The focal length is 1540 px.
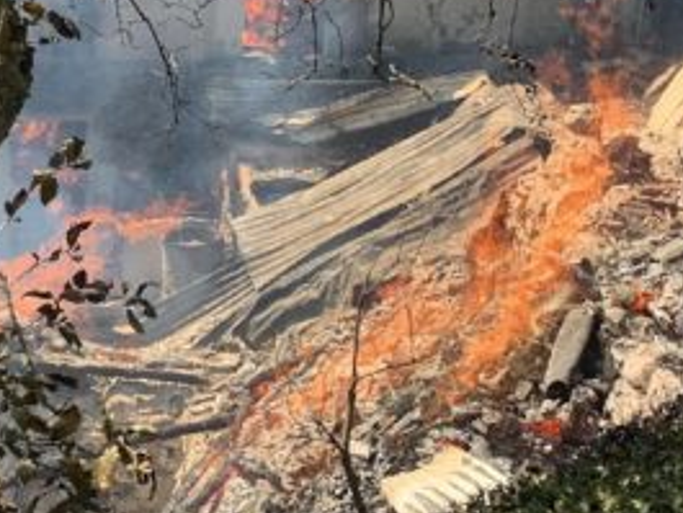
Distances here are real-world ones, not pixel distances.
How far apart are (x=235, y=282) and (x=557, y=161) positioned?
13.5 ft

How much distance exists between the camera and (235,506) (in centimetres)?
1403

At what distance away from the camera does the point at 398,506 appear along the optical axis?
41.5 feet

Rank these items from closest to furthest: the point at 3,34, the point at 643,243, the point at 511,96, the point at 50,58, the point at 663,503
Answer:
the point at 3,34 < the point at 663,503 < the point at 643,243 < the point at 511,96 < the point at 50,58

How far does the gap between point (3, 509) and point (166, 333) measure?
14.2 meters

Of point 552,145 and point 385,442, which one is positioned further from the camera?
point 552,145

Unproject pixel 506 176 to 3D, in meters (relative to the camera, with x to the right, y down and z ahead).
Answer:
(1.96, -0.95, 18.24)

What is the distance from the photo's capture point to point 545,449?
43.1ft

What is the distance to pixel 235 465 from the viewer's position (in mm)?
14698

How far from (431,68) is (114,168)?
4.94 m

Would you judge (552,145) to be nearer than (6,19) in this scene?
No

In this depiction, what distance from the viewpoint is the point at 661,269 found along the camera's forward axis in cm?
1554

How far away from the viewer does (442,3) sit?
77.9 ft

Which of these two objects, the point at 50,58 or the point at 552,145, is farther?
the point at 50,58

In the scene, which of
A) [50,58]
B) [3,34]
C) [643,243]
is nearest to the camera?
[3,34]

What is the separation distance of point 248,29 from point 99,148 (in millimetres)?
3846

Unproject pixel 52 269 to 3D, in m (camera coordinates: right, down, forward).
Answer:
(-3.94, 0.17, 21.07)

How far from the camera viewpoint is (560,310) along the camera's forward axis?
15.0m

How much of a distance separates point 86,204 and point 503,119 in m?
6.64

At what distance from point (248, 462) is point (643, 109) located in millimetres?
8533

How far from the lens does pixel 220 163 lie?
21.9 m

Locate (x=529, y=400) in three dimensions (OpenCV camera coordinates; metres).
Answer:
(1.72, 1.32, 14.12)

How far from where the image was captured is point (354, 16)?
81.1ft
